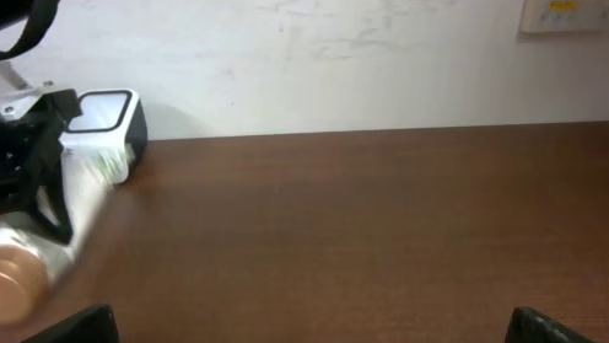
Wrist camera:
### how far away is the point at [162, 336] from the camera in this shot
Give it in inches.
11.8 inches.

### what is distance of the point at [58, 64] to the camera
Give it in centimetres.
The point at [58, 64] sits about 57.8 centimetres away.

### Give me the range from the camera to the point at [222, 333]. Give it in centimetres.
Its depth is about 30.0 centimetres.

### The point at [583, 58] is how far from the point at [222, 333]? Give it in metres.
Close to 0.635 metres.

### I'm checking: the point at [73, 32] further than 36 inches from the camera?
no

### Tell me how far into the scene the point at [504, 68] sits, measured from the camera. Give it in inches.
Depth: 23.4 inches.

